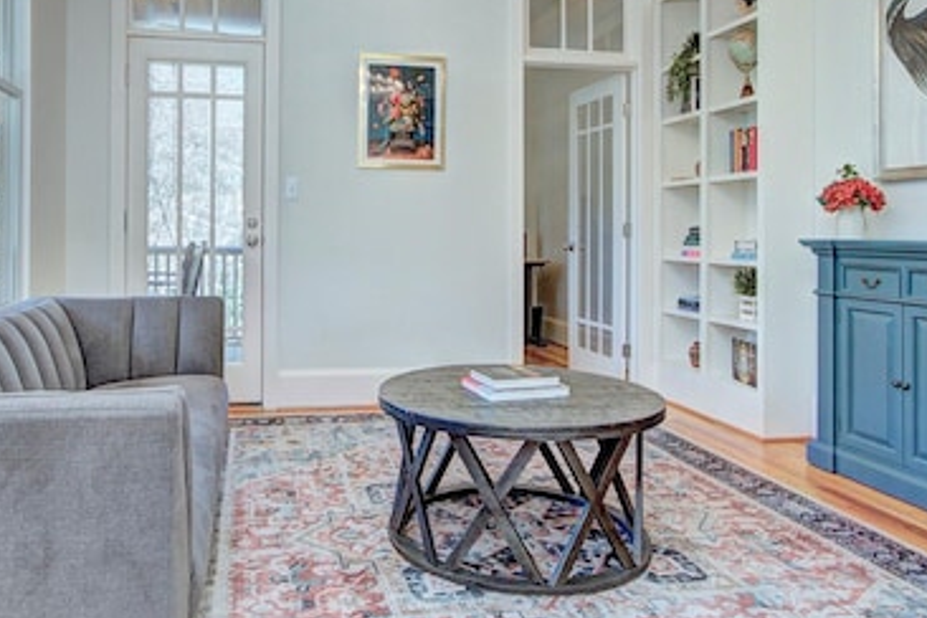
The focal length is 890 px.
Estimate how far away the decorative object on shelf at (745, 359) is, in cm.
444.1
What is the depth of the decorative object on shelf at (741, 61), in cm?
447.9
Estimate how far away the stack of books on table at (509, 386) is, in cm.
270.7
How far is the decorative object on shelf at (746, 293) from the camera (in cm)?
438.3
